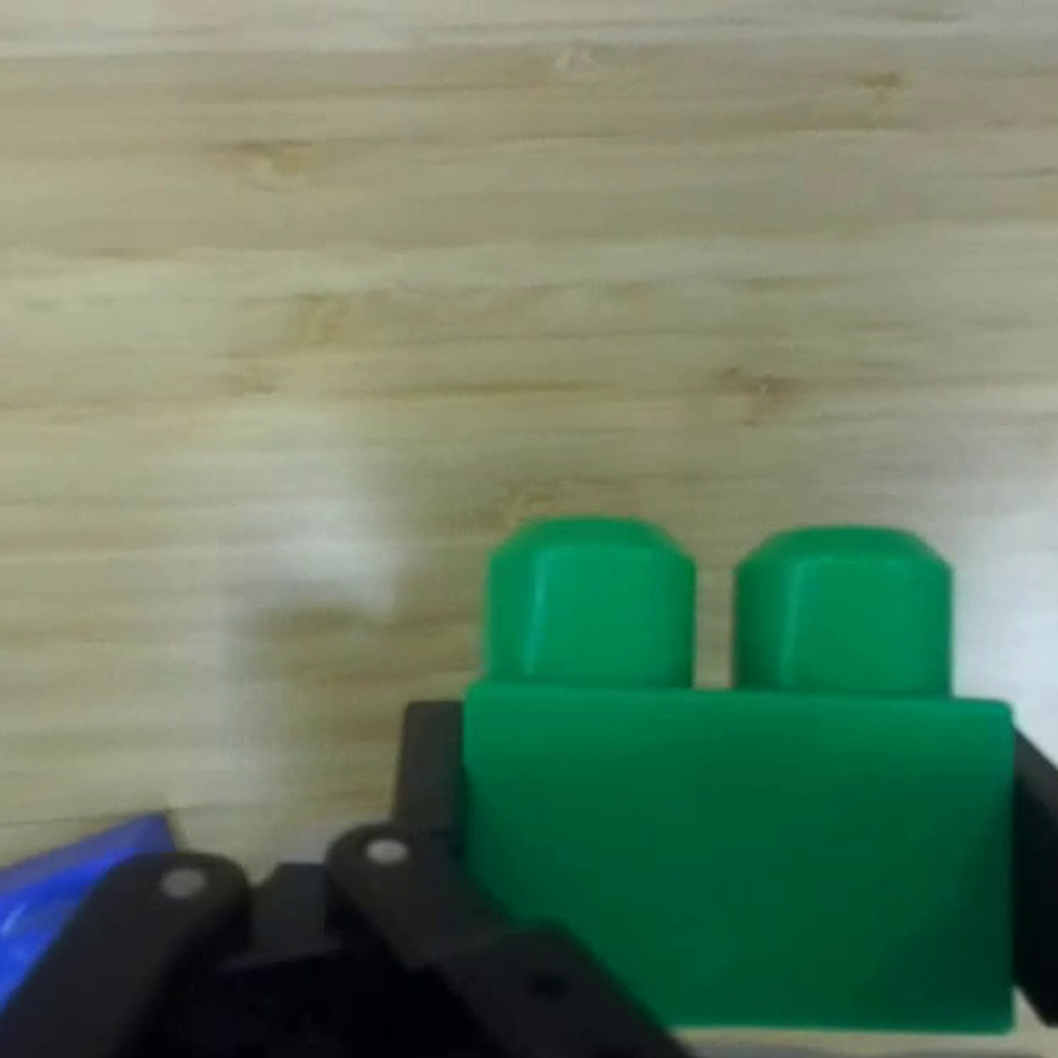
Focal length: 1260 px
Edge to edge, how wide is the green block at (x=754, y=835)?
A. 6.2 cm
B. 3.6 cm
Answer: A.
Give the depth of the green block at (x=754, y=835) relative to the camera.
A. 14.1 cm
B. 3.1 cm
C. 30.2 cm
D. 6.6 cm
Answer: A.
